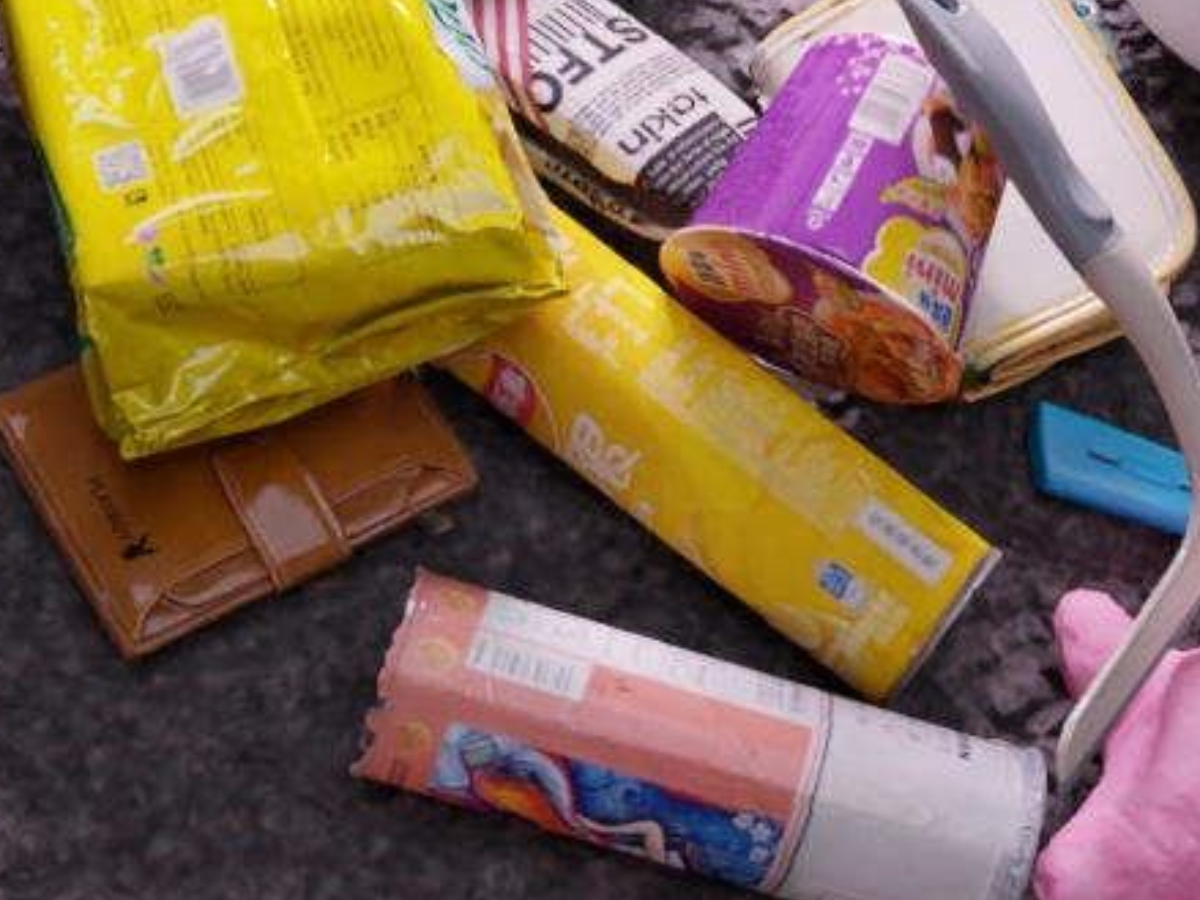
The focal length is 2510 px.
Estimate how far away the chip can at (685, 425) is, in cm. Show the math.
Edges: (533, 313), (945, 635)
Physical span across the view ≈ 18.1 cm
Span in pixels = √((945 - 533)² + (635 - 313)²) = 523 px
Distance from the camera = focal length · physical span / span in pixels = 2510 · 18.1 / 523 = 86.9 cm
